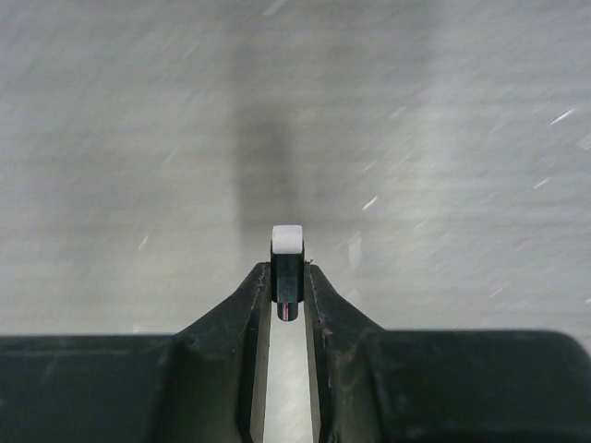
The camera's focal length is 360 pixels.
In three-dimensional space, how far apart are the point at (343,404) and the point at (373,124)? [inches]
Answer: 5 in or so.
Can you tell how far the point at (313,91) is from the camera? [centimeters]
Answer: Roughly 15 cm from the viewpoint.
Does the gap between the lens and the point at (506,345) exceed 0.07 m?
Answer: no
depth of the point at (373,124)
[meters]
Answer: 0.16 m, roughly.
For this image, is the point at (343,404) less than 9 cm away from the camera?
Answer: yes
